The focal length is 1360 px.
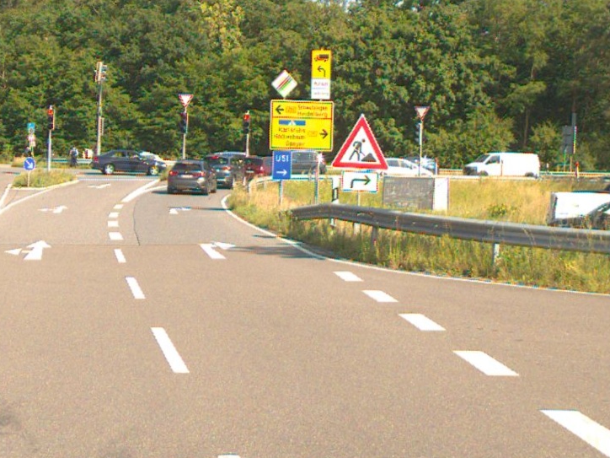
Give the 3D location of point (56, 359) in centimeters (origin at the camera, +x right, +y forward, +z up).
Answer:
(-195, 1064, -98)

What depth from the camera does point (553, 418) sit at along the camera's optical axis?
28.5ft

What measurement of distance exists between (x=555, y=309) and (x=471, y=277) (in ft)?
13.8

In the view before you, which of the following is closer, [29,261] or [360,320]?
[360,320]

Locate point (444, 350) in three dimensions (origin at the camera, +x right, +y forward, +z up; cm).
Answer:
(118, 1184, -98)

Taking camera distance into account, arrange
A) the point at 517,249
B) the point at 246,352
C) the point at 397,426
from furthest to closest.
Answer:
the point at 517,249 → the point at 246,352 → the point at 397,426

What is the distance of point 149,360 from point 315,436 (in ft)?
10.5

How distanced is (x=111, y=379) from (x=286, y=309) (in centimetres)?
514

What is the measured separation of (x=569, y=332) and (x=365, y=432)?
5.57 meters

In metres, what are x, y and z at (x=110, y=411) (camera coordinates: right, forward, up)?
(-1.22, 8.49, -1.08)

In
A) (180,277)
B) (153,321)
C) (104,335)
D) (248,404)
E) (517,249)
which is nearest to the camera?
(248,404)

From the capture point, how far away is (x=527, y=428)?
333 inches

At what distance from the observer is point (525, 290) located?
697 inches

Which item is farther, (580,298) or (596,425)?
(580,298)

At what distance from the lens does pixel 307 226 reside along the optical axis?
93.2ft

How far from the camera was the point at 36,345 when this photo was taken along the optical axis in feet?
37.8

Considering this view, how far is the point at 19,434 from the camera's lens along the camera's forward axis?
7.68 metres

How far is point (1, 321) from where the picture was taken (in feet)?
42.9

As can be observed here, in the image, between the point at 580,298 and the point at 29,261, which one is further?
the point at 29,261

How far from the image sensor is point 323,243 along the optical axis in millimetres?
26134

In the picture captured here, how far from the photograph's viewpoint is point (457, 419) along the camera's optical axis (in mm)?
8591

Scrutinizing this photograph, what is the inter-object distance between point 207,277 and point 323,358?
7671 mm

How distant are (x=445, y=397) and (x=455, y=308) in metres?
5.91
